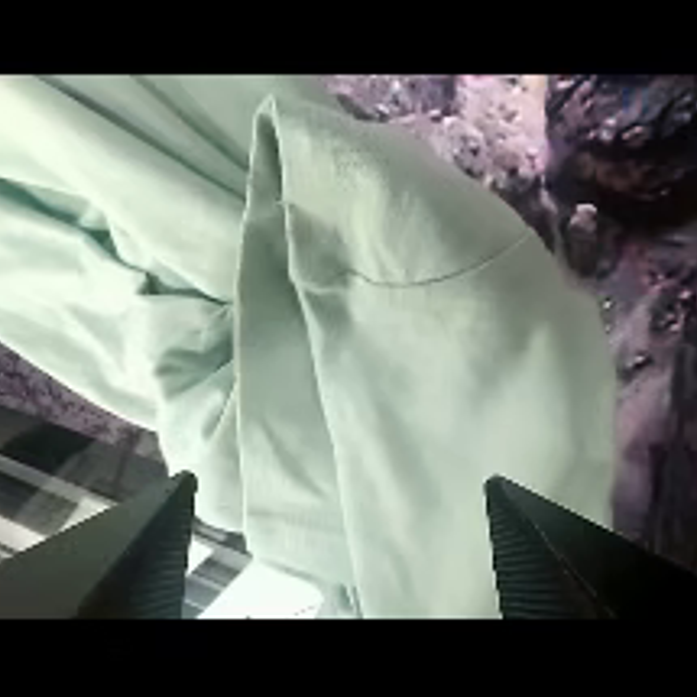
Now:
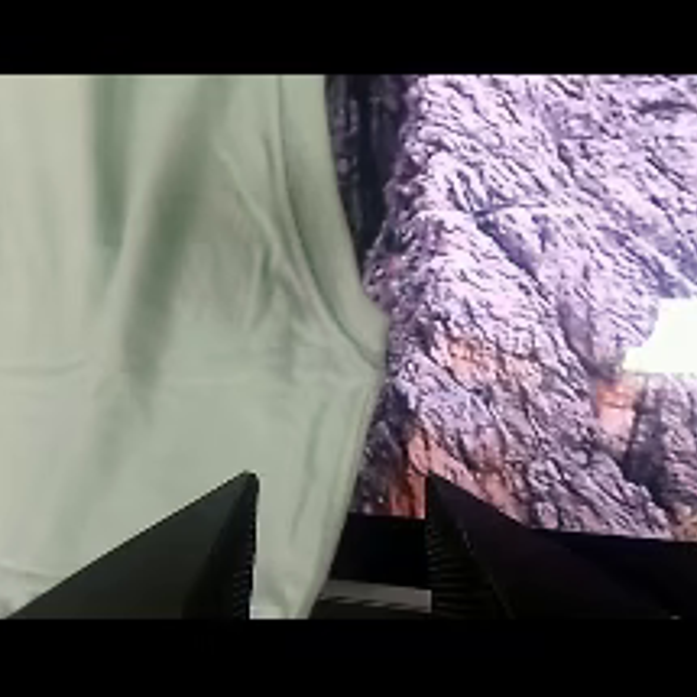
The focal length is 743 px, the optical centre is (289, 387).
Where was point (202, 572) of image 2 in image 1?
on the gripper
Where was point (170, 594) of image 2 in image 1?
on the gripper
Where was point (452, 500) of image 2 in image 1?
on the gripper
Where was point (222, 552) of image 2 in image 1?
on the gripper
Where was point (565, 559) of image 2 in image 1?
on the gripper
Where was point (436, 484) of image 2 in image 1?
on the gripper
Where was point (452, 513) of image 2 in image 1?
on the gripper
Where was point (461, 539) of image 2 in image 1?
on the gripper
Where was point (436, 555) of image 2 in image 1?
on the gripper
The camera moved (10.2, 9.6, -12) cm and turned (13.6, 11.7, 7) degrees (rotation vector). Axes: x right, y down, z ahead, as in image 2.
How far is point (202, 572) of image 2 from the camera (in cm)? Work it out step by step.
Same point in image 1: it moves with the camera, so can't triangulate
Depth by eye ~ 12.2 cm
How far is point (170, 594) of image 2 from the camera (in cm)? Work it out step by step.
Same point in image 1: it moves with the camera, so can't triangulate
Depth by eye ~ 10.8 cm
